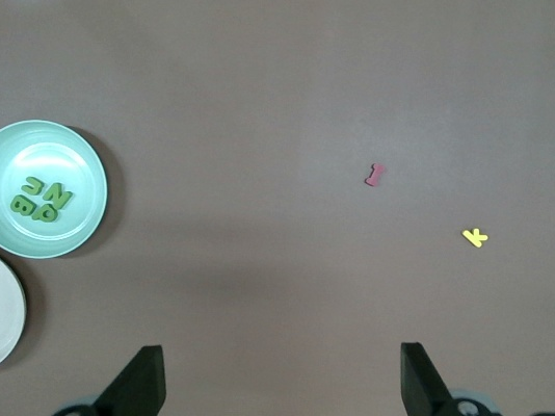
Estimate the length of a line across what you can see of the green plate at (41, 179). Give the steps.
Real span: about 19.7 cm
Edges: (41, 121), (41, 257)
Span in pixels = 257 - 121 = 136 px
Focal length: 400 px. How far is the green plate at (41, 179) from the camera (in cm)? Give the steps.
Depth = focal length * real span / span in pixels = 400 * 19.7 / 136 = 57.9 cm
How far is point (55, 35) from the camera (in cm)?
58.7
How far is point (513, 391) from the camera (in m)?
0.62
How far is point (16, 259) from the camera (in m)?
0.60
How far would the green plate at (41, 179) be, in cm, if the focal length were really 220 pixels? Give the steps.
Depth = focal length * real span / span in pixels = 220 * 19.7 / 136 = 31.9 cm
